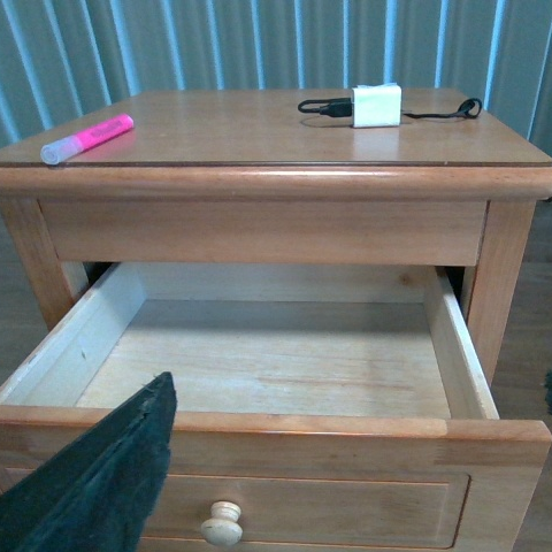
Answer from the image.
How far above or below the gripper's pointing line does the drawer at pixel column 292, row 423 sit in the in-hand camera (cm)?

down 12.3

I need the approach-axis distance from the fingertips to the drawer at pixel column 292, row 423. Use cm. Leave out the unit.

10.2

How big is the sideways gap from the hand to the drawer at pixel column 292, row 423, and which way (cm)?

left 2.2

